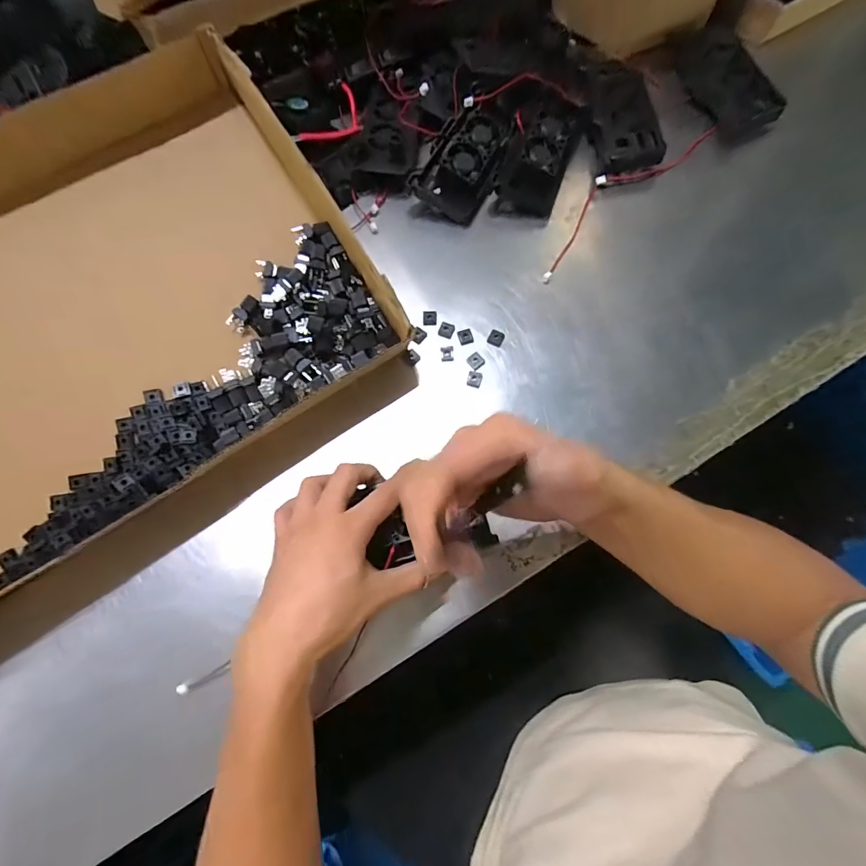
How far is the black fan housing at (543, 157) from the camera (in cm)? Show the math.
Opposite edges: (557, 98), (518, 217)
Actual size ≈ 12.8 cm
Size in the image = √((557 − 518)² + (217 − 98)²) = 125 px
Focal length ≈ 420 px
Distance from the camera = focal length × actual size / size in the image = 420 × 12.8 / 125 = 43.0 cm
